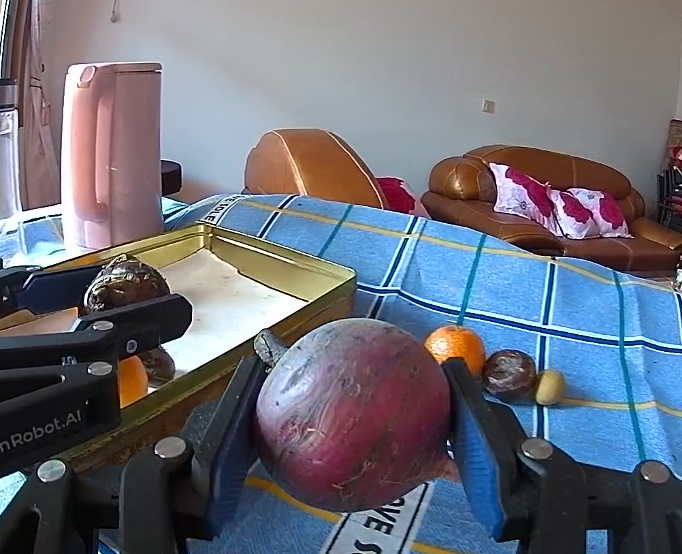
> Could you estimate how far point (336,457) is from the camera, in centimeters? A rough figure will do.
8cm, roughly.
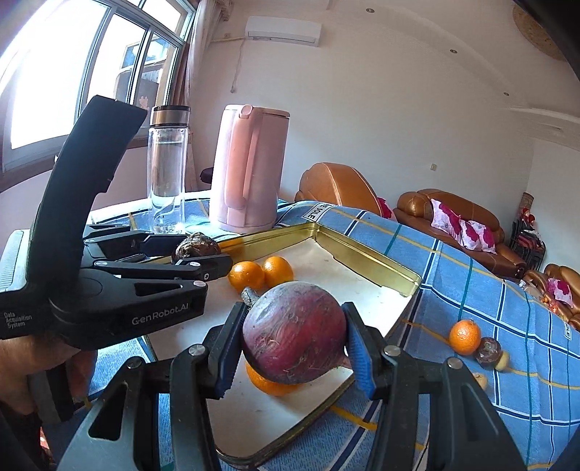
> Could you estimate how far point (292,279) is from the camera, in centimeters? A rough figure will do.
26cm, roughly.
